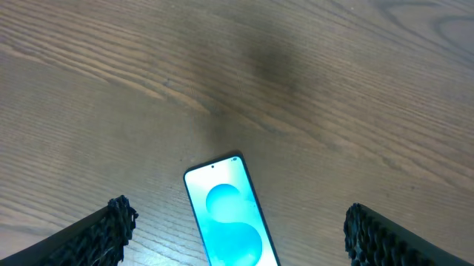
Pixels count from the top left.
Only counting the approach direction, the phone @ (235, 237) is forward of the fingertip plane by 4.9 in.
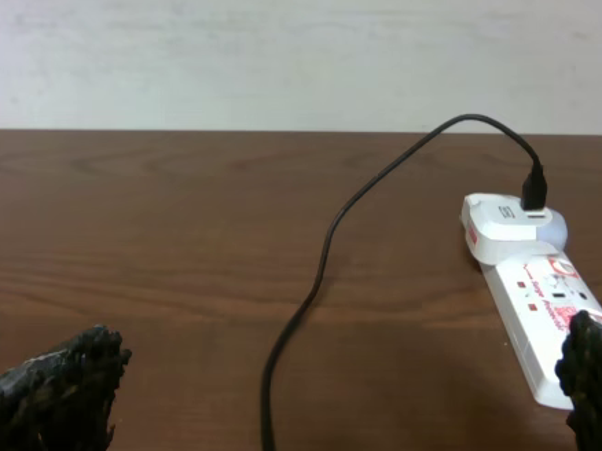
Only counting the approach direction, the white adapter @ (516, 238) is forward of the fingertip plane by 8.0 in.
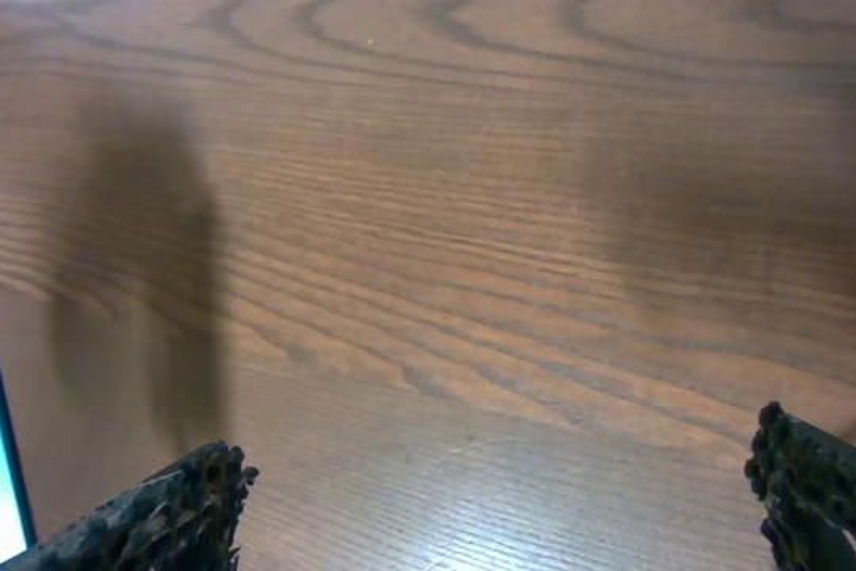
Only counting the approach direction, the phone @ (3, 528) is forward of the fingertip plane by 3.5 in.
